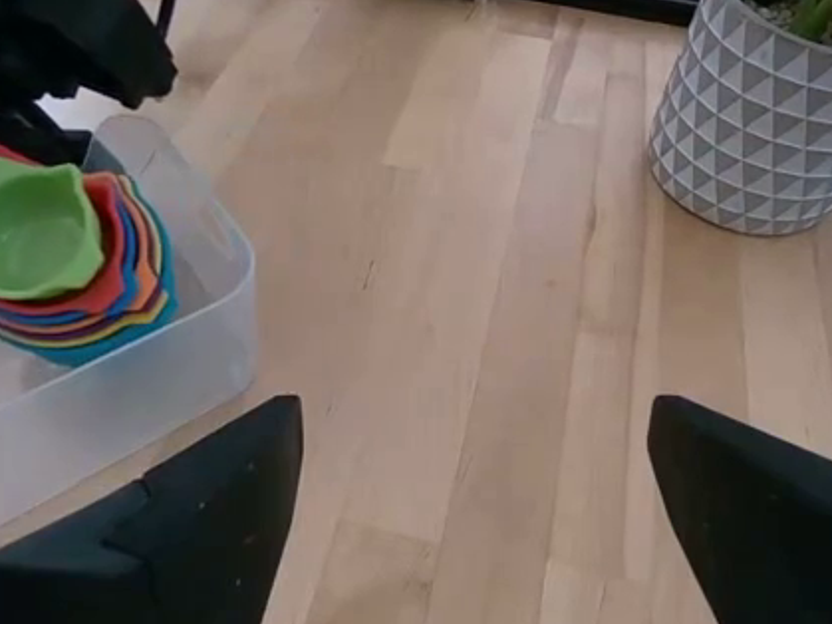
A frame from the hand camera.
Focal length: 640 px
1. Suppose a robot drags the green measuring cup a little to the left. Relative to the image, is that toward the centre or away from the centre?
Away from the centre.
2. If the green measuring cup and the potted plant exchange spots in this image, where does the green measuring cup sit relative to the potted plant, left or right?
Right.
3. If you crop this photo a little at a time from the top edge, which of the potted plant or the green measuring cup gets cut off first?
The potted plant.
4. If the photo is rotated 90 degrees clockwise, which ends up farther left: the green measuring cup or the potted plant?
The green measuring cup.
